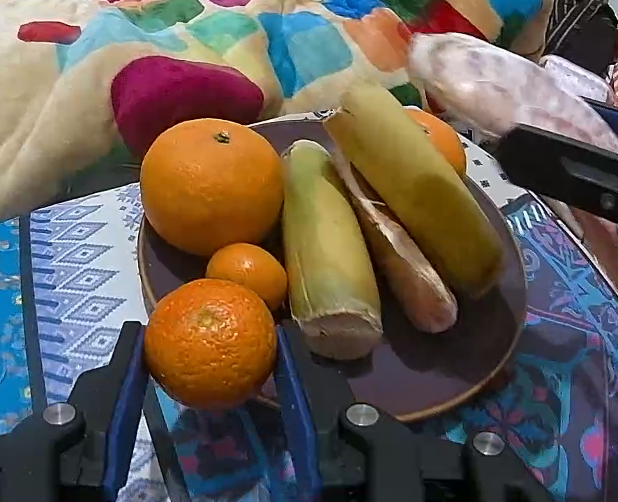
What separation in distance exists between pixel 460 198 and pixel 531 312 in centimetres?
9.5

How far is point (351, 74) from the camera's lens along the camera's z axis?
0.492 m

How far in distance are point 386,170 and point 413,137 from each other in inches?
0.74

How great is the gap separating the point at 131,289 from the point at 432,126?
177 mm

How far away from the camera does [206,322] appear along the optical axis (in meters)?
0.103

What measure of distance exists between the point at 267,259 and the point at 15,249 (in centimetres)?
14.0

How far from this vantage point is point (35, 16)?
446mm

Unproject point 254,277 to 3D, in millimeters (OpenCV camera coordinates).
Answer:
(-21, 10, 164)

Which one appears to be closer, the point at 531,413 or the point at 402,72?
the point at 531,413

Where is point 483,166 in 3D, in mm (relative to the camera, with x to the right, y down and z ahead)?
(130, -58, 291)

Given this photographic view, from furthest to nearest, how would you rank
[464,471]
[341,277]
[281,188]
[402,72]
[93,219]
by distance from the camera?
[402,72] > [93,219] > [281,188] > [341,277] > [464,471]

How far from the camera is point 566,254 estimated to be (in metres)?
0.248

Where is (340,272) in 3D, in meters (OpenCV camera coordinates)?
(0.012, 0.008, 0.160)

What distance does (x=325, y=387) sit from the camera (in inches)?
3.64

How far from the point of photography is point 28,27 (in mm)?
393

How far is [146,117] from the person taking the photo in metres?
0.347

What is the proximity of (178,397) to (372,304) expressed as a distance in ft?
0.264

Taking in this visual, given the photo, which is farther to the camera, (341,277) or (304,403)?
(341,277)

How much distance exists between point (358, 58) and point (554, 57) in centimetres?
60.1

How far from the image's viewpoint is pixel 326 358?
174 millimetres

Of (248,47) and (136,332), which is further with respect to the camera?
(248,47)

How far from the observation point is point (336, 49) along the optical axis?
1.644ft

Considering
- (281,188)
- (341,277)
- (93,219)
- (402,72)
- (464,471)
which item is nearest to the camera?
(464,471)
